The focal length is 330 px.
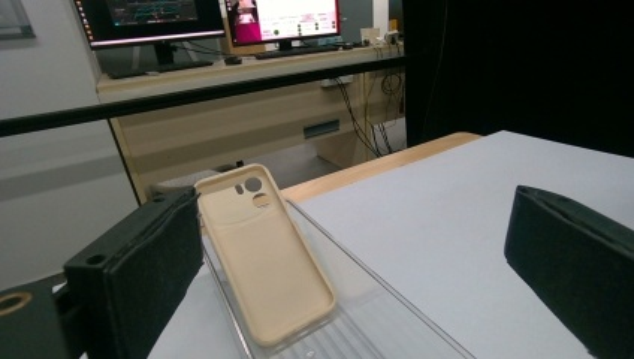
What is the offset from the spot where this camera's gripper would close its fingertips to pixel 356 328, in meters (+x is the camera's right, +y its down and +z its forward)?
(0.024, 0.121, 0.164)

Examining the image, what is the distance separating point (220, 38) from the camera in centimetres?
168.8

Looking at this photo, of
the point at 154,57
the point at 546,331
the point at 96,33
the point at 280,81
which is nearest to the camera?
the point at 546,331

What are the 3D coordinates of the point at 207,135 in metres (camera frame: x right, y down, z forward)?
(-0.492, -0.193, 1.437)

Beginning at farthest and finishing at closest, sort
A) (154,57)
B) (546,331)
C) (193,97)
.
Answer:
1. (154,57)
2. (193,97)
3. (546,331)

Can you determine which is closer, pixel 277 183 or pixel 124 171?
pixel 124 171

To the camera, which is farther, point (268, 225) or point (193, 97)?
point (193, 97)

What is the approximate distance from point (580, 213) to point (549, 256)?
0.039 feet

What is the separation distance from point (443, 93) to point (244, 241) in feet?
4.873

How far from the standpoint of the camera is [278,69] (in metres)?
1.466

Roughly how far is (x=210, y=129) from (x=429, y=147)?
103.5cm

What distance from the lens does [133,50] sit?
183.2 centimetres

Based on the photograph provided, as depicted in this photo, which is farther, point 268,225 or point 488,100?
point 488,100

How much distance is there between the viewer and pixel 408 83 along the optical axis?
1.581 metres

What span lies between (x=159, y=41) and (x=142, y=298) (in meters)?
1.803

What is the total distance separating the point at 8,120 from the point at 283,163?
5.170ft

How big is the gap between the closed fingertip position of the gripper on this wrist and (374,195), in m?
0.384

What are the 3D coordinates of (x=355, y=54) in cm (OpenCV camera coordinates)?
(18.8, -63.1, 164.3)

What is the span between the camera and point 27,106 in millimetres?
1075

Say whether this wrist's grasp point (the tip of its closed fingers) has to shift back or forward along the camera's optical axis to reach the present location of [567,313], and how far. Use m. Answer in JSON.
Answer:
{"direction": "back", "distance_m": 0.042}

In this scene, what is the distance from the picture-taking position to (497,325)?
0.269m

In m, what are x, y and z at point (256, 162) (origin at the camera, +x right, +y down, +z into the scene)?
(-0.452, -0.122, 2.382)

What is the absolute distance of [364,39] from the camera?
190.9 centimetres

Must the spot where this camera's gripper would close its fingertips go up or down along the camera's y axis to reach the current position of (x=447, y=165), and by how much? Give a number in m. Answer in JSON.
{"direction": "up", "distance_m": 0.031}

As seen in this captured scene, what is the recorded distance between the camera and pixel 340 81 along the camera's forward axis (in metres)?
1.638

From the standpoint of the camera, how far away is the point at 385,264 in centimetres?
35.1

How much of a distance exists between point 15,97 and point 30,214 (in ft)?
1.370
